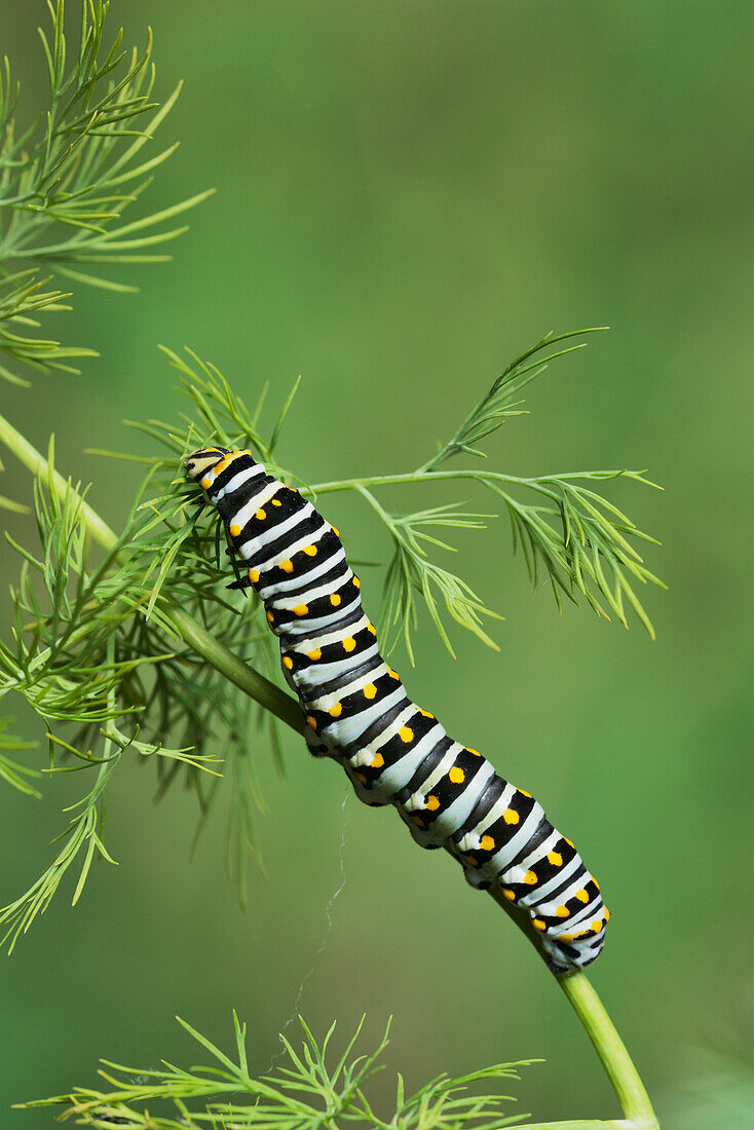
object length the caterpillar body segment at column 389, row 719: 0.043 metres
grip width for the caterpillar body segment at column 389, row 719: 0.007 metres
